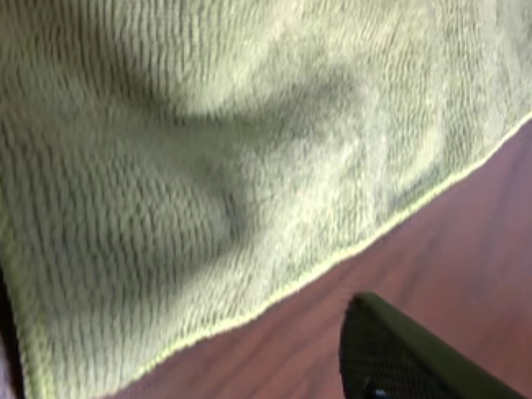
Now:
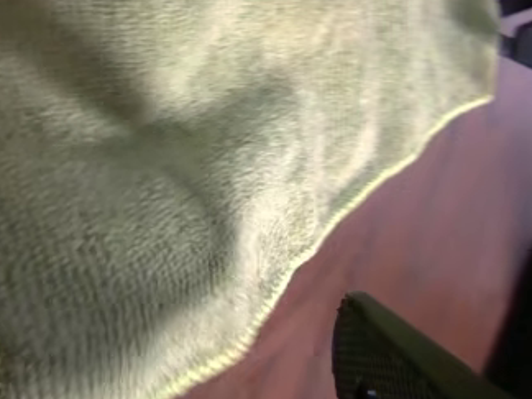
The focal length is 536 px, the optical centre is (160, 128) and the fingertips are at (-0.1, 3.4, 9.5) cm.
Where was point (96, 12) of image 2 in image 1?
[168, 5]
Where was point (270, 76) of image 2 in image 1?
[332, 73]
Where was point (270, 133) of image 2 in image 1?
[328, 129]
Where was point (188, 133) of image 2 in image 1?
[246, 124]
